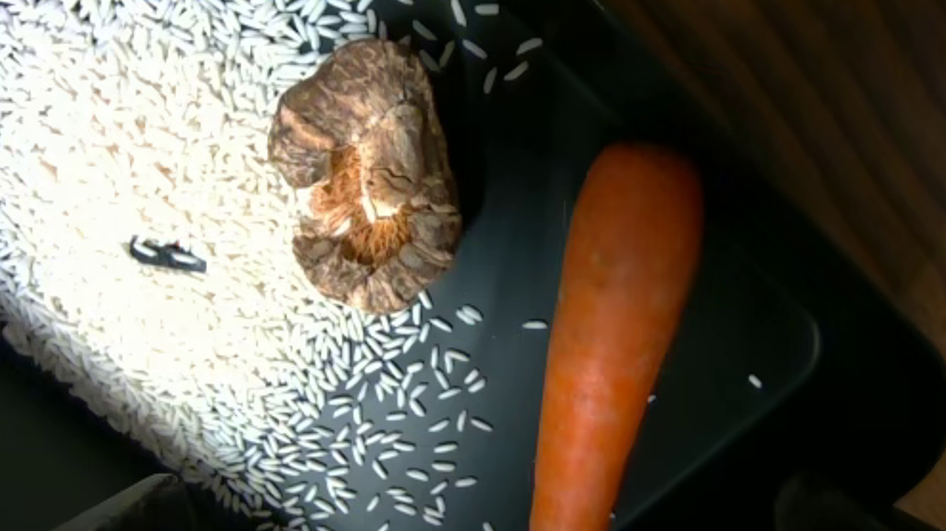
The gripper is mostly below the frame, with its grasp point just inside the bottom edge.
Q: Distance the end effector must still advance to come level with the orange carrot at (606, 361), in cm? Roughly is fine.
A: Moving straight along its axis, the tool tip reaches the level of the orange carrot at (606, 361) after 5 cm.
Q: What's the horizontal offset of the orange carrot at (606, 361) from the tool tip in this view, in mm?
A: The lateral offset of the orange carrot at (606, 361) from the gripper fingertips is 29 mm to the right.
